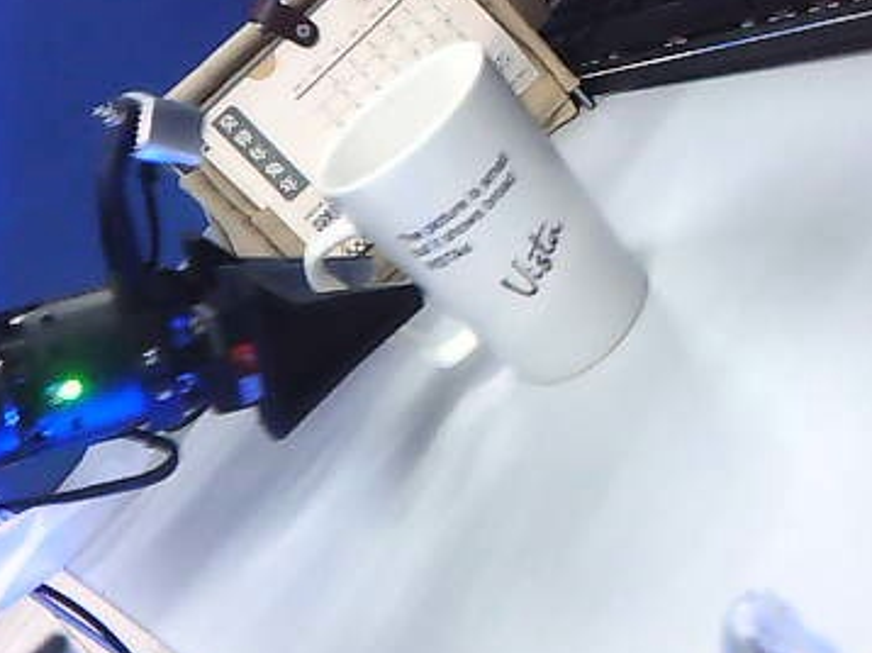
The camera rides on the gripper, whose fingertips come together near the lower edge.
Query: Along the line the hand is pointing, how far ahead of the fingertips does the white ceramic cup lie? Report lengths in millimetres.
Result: 279
